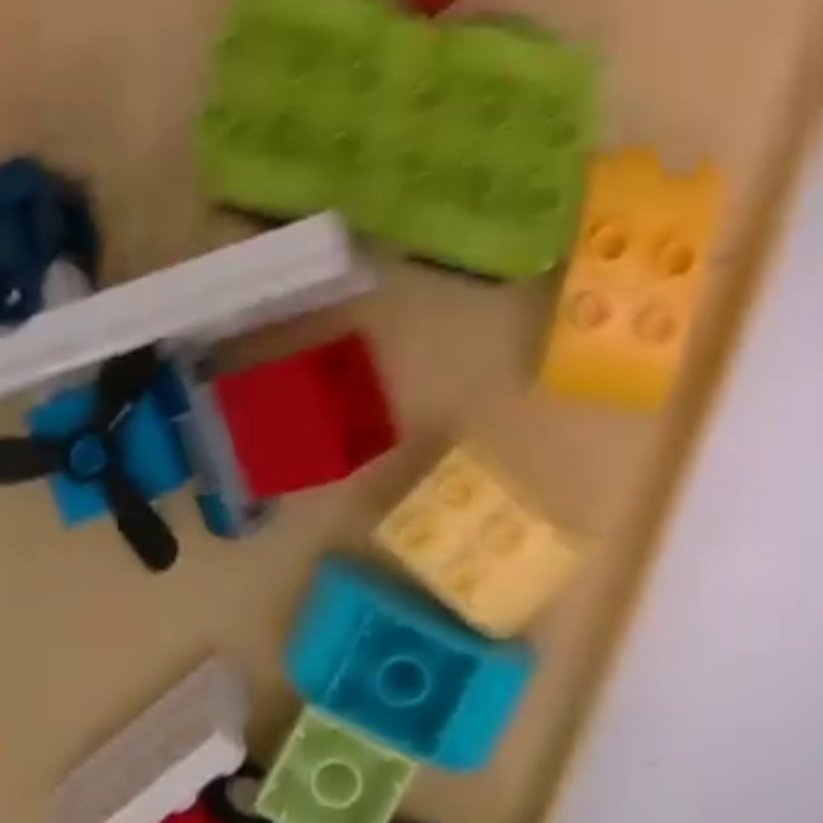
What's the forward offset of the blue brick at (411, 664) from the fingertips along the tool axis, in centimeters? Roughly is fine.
11

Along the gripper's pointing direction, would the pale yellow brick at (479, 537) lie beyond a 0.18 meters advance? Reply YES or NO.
NO

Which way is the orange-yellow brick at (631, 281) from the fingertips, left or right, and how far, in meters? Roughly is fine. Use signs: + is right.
0.05

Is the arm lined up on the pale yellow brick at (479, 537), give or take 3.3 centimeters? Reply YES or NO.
NO

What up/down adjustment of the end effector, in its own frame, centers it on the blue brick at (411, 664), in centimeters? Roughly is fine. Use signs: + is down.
11

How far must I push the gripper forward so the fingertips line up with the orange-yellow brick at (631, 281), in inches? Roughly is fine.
6

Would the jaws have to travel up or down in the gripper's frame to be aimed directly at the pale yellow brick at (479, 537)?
down

